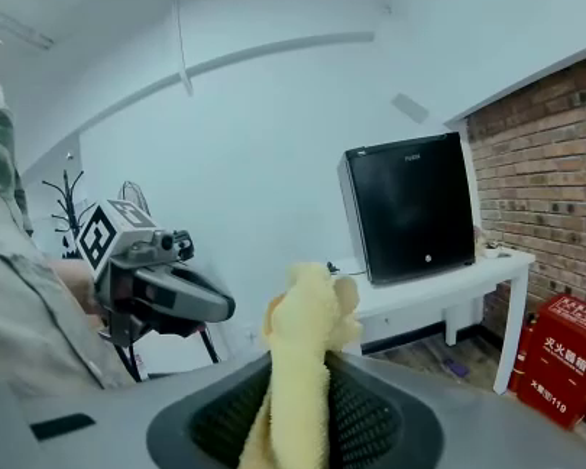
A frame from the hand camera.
In the actual world, the point at (366, 178) is how far from the point at (264, 154)? (Unit: m)
Roughly 0.75 m in a straight line.
What is the depth value of the point at (214, 243)? (Unit: m)
1.32 m, roughly.
Report the depth value at the point at (141, 401). (Unit: m)
Somewhere near 0.05 m.
Now find how far the point at (320, 139) is from the point at (330, 233). (Unit: m)
Approximately 0.56 m.
